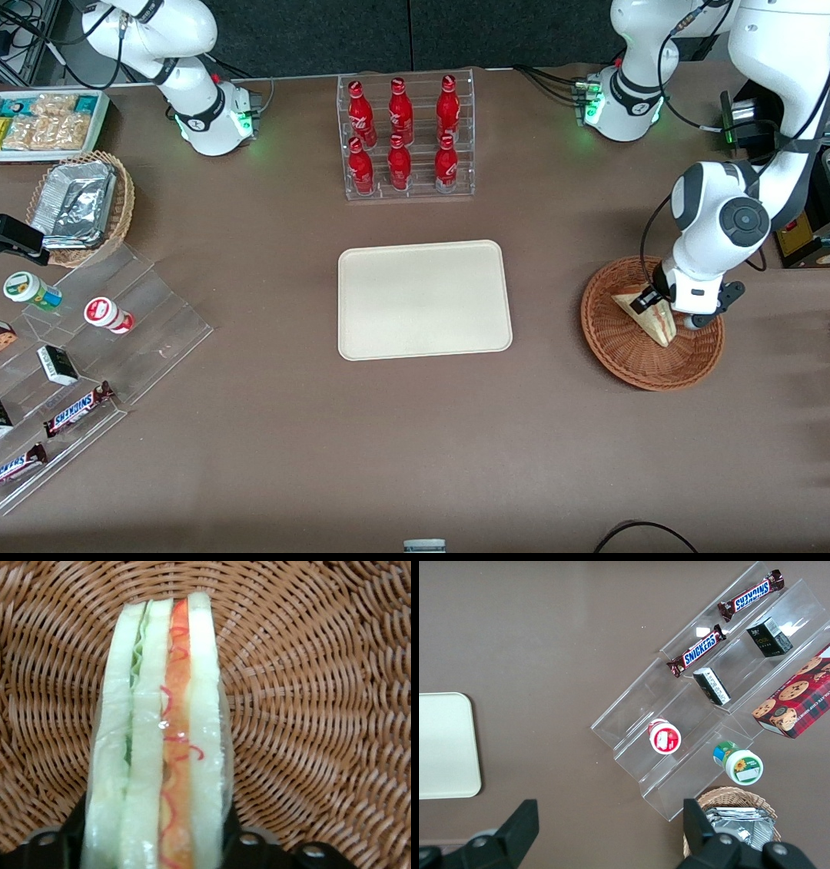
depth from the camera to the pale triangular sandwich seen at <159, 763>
The depth is 13.6 cm.

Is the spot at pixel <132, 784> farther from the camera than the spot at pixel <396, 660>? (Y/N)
N.

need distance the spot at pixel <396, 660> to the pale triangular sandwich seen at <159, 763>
About 14.0 cm apart.

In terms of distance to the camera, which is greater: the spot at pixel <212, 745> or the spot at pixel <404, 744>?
The farther one is the spot at pixel <404, 744>.

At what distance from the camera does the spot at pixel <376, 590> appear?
About 18.5 cm.

